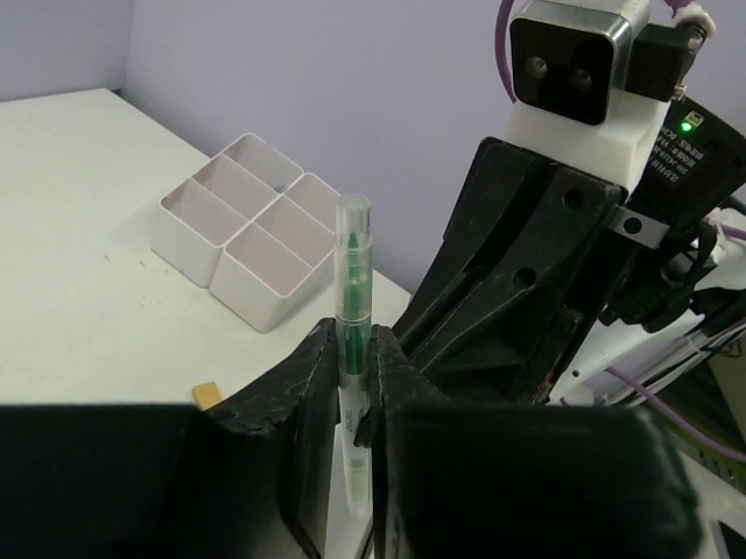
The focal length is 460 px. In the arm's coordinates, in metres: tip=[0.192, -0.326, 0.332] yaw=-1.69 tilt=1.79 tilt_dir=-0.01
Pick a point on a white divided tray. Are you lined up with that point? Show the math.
White divided tray: pixel (247, 226)
Going straight down, the gripper lands: below the image
Error right in the image: about -0.057 m
Error up in the image: about 0.356 m
Image right, in the arm's axes = (cos(yaw), sin(yaw)) = (cos(-1.69), sin(-1.69)) = (-0.119, -0.993)
Image up, in the arm's axes = (-sin(yaw), cos(yaw)) = (0.993, -0.119)
Move = error right * image right + error up * image up = -0.057 * (-0.119, -0.993) + 0.356 * (0.993, -0.119) = (0.360, 0.014) m
New position = tip + move = (0.192, -0.326) + (0.360, 0.014) = (0.552, -0.312) m
Distance to move = sqrt(0.360^2 + 0.014^2) = 0.360 m
Lined up (within 0.02 m)? 0.360 >= 0.02, so no
